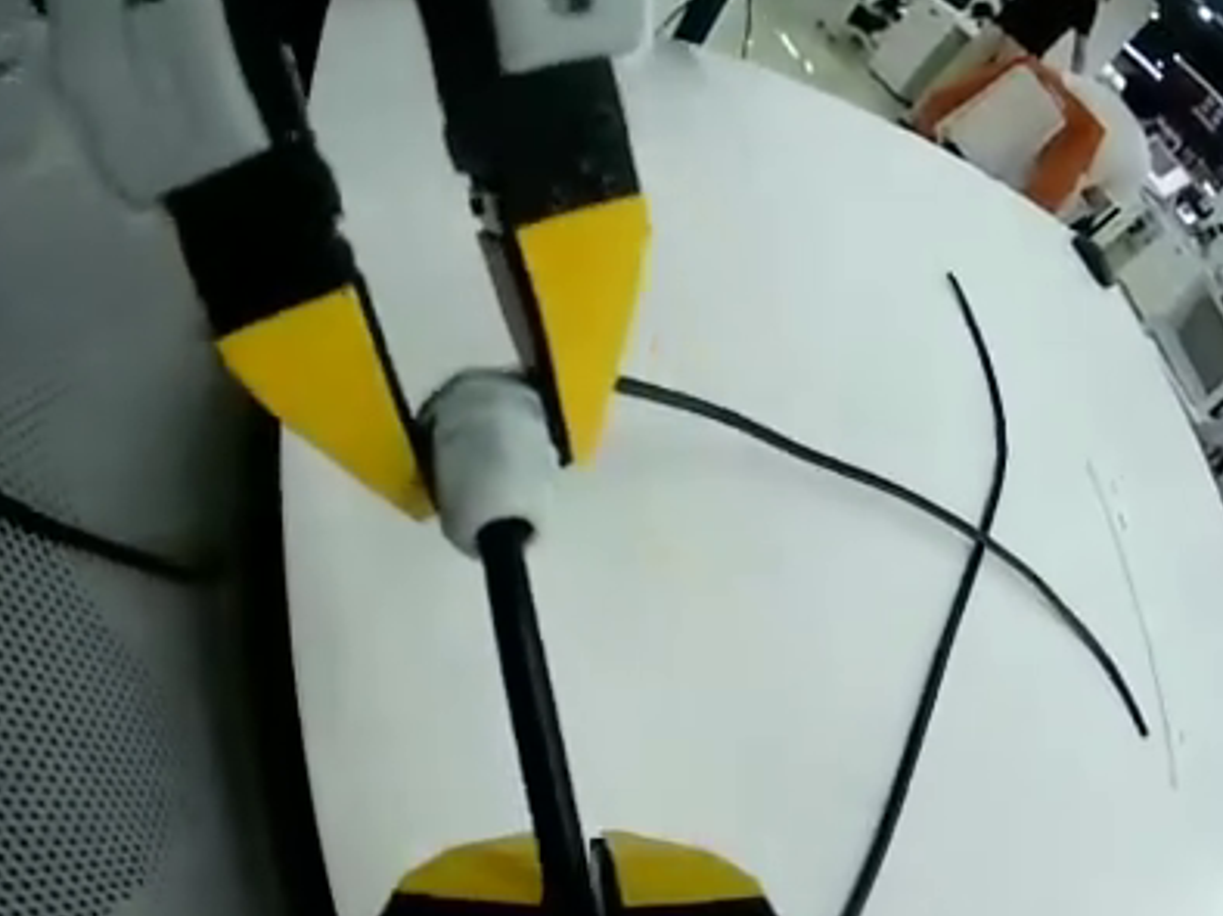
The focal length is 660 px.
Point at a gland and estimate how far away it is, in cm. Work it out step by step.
Position in the image: (482, 454)
Opposite edges: (431, 475), (550, 440)
Apparent size = sqrt((550 - 431)^2 + (475 - 440)^2) = 124 px
Real size ≈ 1.9 cm
Depth = focal length * real size / apparent size = 660 * 1.9 / 124 = 10.1 cm
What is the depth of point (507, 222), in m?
0.084
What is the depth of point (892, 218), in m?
0.444
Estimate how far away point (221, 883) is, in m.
0.150
